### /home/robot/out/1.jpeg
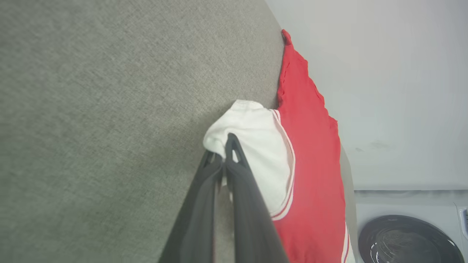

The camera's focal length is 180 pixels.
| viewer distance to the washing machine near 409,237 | 1043 mm |
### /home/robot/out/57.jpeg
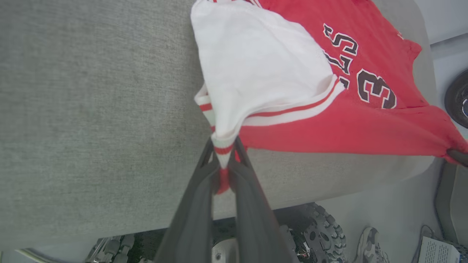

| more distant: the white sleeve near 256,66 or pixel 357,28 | Pixel 357,28 |
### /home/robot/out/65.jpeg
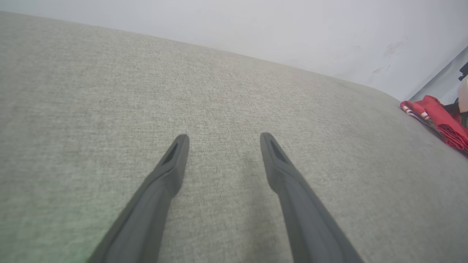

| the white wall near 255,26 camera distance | 452 mm |
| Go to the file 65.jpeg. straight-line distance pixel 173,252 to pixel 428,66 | 1294 mm |
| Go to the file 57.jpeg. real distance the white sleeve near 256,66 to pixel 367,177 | 296 mm |
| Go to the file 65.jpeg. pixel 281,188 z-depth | 76 mm |
